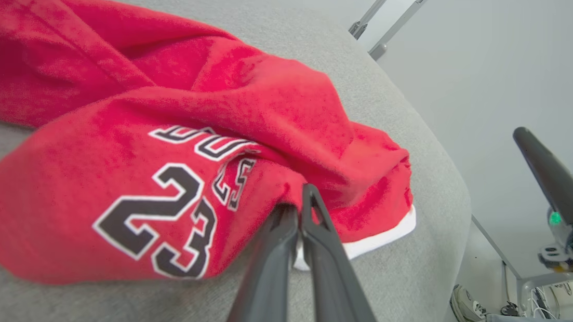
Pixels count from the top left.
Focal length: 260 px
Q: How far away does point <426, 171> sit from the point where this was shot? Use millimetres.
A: Roughly 378 millimetres from the viewpoint.
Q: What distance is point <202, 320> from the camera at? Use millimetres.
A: I'd say 129 millimetres.
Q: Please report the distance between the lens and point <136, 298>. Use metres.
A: The camera is 0.118 metres from point <136, 298>.
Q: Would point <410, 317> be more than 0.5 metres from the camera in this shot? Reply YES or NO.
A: NO
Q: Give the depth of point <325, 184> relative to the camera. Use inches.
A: That's 4.9 inches.
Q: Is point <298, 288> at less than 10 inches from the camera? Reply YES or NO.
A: YES
